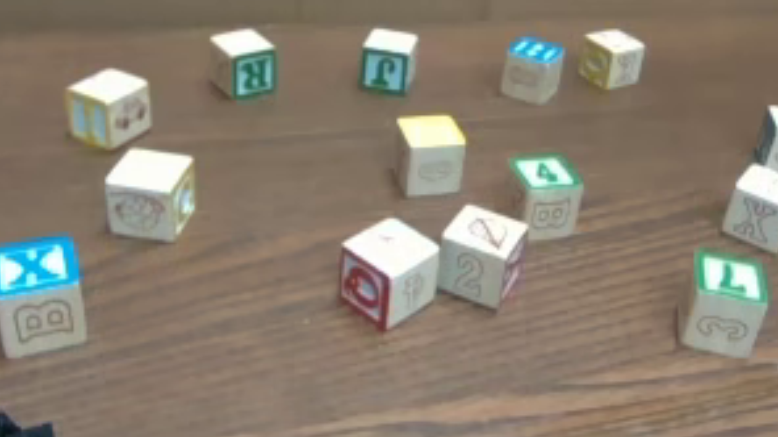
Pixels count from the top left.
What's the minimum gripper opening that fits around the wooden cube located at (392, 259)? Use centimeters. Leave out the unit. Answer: 4.4
